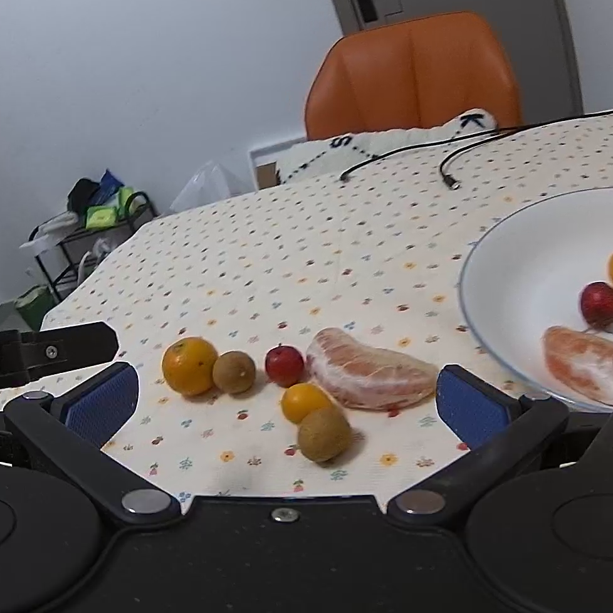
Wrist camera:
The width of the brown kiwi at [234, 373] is 2.7 centimetres.
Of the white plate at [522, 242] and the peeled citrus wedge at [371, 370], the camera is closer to the peeled citrus wedge.
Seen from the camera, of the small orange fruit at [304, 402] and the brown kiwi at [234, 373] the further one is the brown kiwi.
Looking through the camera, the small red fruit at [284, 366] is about 27.3 centimetres away.
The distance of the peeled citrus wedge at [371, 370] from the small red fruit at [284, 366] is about 5.8 centimetres.
